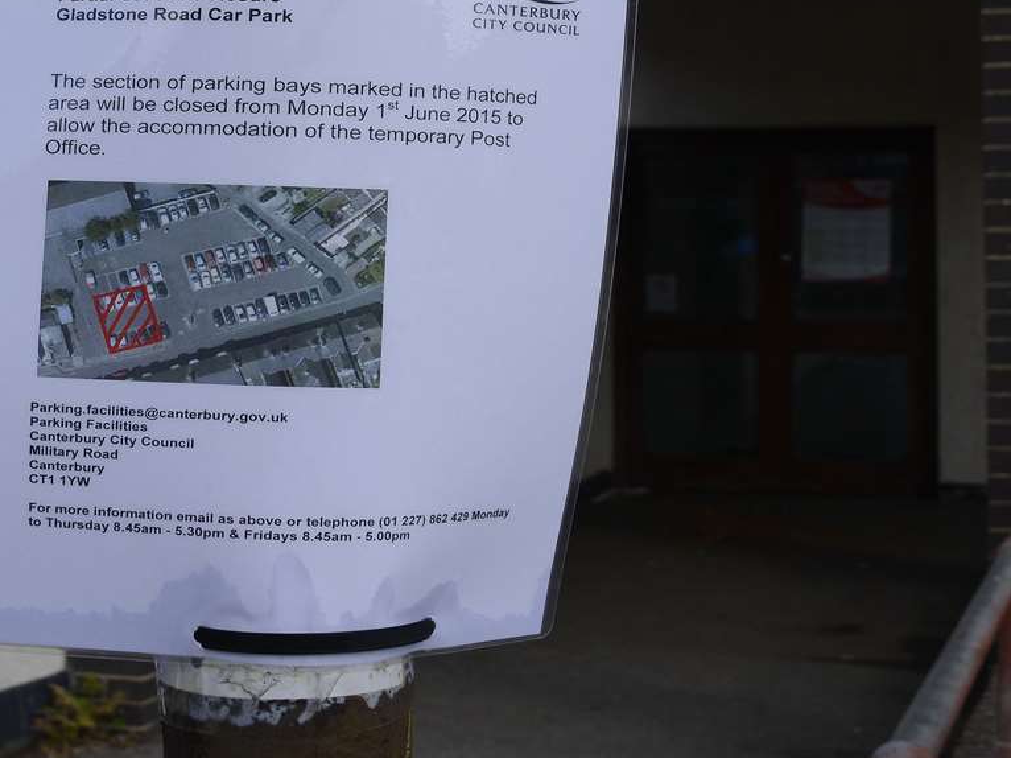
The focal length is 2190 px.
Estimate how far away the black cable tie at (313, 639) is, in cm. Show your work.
Endpoints: (196, 642), (432, 635)
Real size ≈ 24.4 cm
Size in pixels = √((432 - 196)² + (642 - 635)²) = 236 px
Depth = focal length × real size / size in pixels = 2190 × 24.4 / 236 = 226.4 cm
